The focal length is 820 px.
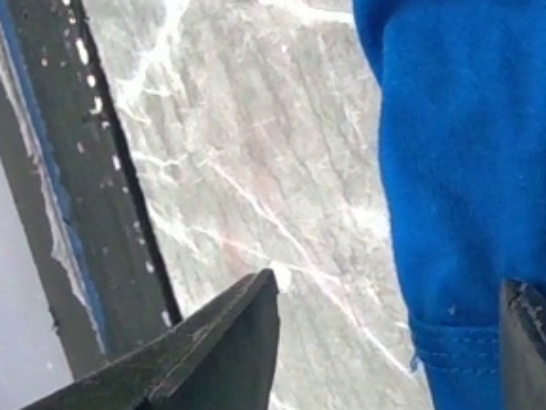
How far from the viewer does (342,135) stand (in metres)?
0.21

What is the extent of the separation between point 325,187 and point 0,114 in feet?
0.73

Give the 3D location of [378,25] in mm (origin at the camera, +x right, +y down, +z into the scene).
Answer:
(20, -34, 152)

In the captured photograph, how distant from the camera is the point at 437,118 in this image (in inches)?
5.72

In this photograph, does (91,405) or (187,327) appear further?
(187,327)

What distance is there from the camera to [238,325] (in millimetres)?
122

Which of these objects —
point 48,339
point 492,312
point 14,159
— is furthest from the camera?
point 48,339

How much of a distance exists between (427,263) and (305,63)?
0.08 m

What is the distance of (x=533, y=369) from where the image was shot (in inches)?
3.89

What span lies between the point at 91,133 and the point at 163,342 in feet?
0.75

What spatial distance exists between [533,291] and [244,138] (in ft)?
0.43

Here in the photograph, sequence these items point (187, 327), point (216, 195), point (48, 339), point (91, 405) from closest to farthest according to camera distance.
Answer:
point (91, 405), point (187, 327), point (216, 195), point (48, 339)

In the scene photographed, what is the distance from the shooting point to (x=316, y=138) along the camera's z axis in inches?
8.60

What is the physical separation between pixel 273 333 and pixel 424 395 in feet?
0.24

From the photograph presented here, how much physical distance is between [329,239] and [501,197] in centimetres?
9.0

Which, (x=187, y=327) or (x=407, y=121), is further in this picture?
(x=407, y=121)

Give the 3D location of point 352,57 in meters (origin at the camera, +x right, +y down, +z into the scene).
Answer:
(0.020, -0.036, 0.198)

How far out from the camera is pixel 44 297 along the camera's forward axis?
0.42m

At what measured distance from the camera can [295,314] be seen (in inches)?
9.82

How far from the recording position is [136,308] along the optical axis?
0.34m

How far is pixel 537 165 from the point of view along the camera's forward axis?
0.429 ft

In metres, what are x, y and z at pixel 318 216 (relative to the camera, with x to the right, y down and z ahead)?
(0.013, 0.003, 0.227)
